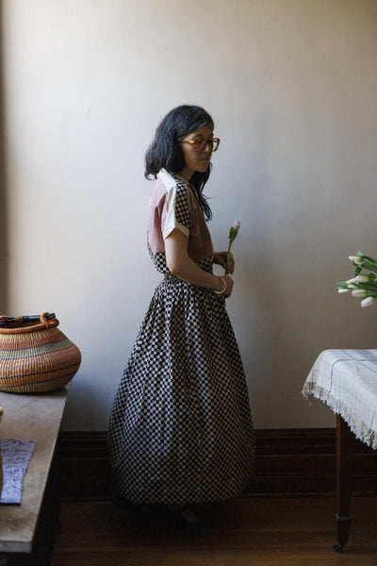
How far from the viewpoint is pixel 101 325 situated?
2562mm

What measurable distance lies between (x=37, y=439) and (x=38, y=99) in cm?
143

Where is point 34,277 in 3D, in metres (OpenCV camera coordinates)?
(-0.65, -0.02, 2.53)

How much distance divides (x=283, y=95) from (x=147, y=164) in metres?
0.70

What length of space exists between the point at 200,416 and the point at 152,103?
129 cm

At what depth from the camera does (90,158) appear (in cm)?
250

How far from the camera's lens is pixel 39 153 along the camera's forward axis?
249cm

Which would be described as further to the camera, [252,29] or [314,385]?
[252,29]

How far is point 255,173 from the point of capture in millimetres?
2574

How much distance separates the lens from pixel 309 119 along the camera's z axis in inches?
101

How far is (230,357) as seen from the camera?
2307 mm

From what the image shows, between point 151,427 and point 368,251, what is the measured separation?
4.09 feet

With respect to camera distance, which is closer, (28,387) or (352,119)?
(28,387)

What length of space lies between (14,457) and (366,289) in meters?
1.08

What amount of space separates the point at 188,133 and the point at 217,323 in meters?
0.70

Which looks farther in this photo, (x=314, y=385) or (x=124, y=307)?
(x=124, y=307)

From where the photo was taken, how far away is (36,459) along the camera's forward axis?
157 centimetres

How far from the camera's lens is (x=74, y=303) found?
2545 millimetres

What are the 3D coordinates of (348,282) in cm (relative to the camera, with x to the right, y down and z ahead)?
(47, 0, 176)

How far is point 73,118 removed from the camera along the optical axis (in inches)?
97.7

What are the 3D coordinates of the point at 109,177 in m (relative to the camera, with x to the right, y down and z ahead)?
(-0.33, -0.44, 2.51)
